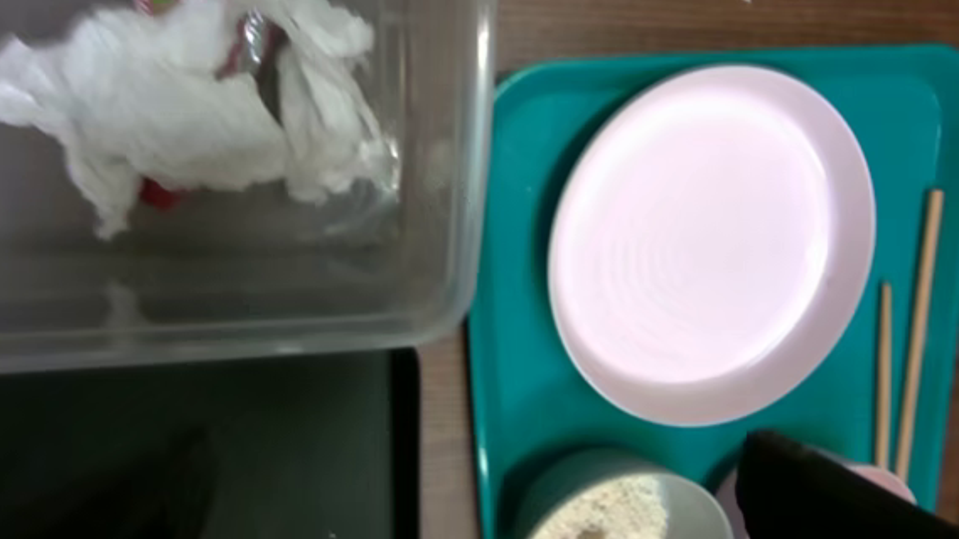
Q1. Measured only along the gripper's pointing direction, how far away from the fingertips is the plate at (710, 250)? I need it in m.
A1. 0.195 meters or so.

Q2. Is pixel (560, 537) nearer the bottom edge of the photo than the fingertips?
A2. Yes.

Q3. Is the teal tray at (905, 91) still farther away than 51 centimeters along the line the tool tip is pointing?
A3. no

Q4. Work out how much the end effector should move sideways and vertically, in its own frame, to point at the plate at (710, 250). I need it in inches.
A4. Shift 4.9 inches right and 2.2 inches down.

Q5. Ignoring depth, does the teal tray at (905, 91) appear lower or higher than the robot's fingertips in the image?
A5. In the image, the teal tray at (905, 91) appears higher than the robot's fingertips.

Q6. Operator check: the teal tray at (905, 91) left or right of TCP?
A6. Right!

